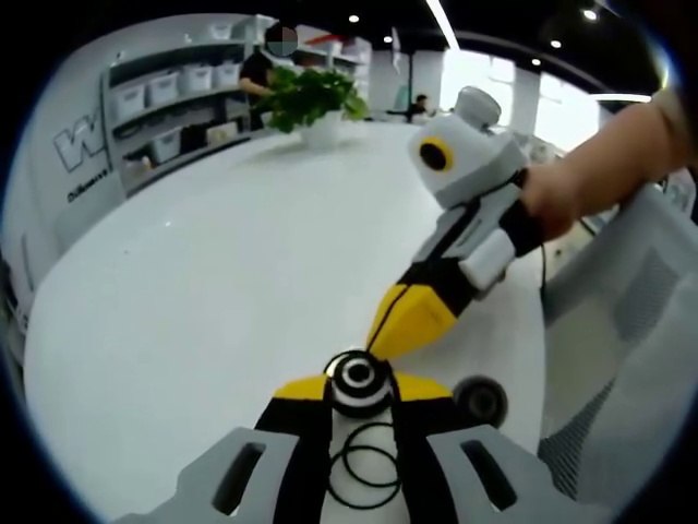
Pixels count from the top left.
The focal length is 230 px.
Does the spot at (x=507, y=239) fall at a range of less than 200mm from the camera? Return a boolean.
true
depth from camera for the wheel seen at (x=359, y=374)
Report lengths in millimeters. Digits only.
129
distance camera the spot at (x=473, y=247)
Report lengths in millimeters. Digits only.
110
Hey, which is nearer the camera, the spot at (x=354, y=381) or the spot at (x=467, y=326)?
spot at (x=354, y=381)
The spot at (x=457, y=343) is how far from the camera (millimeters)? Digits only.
164
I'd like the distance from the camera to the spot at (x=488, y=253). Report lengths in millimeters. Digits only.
103
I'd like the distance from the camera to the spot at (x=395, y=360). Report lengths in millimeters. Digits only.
156
